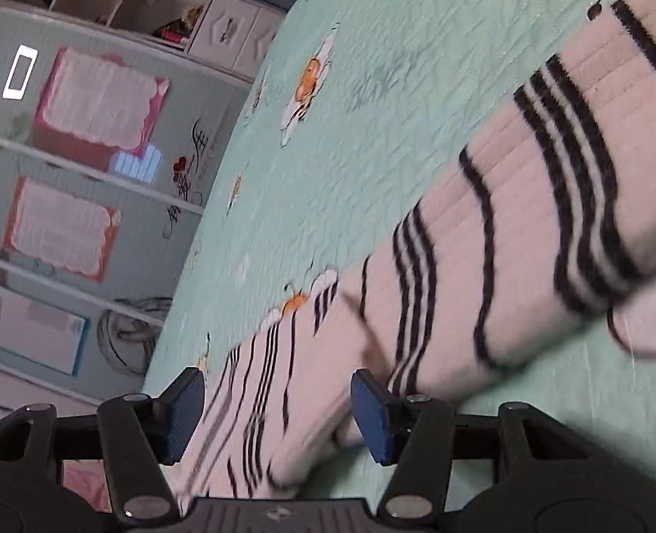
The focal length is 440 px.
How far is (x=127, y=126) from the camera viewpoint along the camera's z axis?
76.84 inches

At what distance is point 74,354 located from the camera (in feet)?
7.382

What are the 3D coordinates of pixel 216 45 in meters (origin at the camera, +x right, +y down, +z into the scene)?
(-0.517, -1.077, 1.925)

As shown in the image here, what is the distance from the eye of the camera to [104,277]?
7.128 feet

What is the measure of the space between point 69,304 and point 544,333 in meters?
2.532

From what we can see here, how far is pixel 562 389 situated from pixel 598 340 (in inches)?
0.64

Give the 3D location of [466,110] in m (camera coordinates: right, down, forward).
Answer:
(0.065, -0.072, 0.191)

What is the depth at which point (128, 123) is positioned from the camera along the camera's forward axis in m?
1.948

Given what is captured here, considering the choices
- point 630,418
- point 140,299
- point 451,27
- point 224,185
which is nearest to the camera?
point 630,418

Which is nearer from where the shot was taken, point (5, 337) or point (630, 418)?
point (630, 418)

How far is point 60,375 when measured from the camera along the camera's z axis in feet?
7.423

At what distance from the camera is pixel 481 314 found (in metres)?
0.140

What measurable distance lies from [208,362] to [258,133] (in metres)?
0.438

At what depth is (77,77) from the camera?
179.1 centimetres

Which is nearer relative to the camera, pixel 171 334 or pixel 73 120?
pixel 171 334

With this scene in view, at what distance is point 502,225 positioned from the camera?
0.478 feet

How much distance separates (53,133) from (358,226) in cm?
220.1

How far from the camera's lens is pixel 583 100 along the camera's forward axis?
12.0cm

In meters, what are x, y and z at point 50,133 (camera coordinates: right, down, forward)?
(-1.373, -0.678, 1.846)

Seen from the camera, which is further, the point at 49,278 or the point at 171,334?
the point at 49,278

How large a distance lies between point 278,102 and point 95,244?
71.70 inches

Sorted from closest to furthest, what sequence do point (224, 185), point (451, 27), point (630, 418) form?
point (630, 418)
point (451, 27)
point (224, 185)

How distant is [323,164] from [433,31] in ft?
0.517
